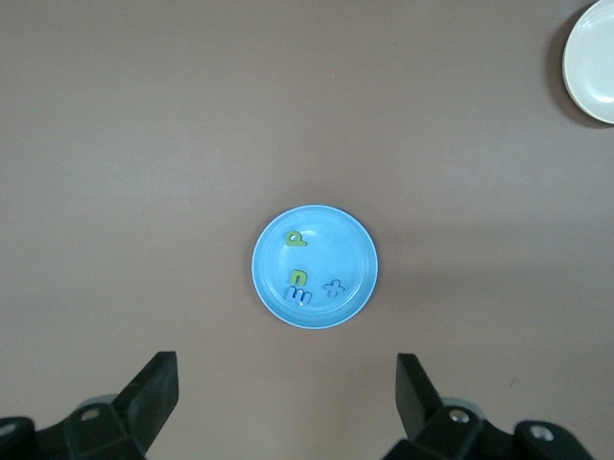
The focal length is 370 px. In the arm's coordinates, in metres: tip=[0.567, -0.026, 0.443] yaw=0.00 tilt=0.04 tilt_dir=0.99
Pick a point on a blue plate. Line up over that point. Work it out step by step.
Blue plate: at (314, 263)
Going straight down, the gripper lands at: (298, 257)
Gap right in the picture ≈ 0.026 m
Gap up in the picture ≈ -0.010 m
Picture right, in the arm's axes = (cos(yaw), sin(yaw)) = (cos(0.00), sin(0.00)) = (1.000, 0.000)
Picture up, in the arm's axes = (-sin(yaw), cos(yaw)) = (0.000, 1.000)
Move = gap right × picture right + gap up × picture up = 0.026 × (1.000, 0.000) + (-0.010) × (0.000, 1.000) = (0.026, -0.010) m
Goal = tip + move = (0.567, -0.026) + (0.026, -0.010) = (0.593, -0.036) m
Distance to move = √(0.026² + (-0.010)²) = 0.028 m
Lined up before moving (within 0.02 m)? 0.028 ≥ 0.02, so no
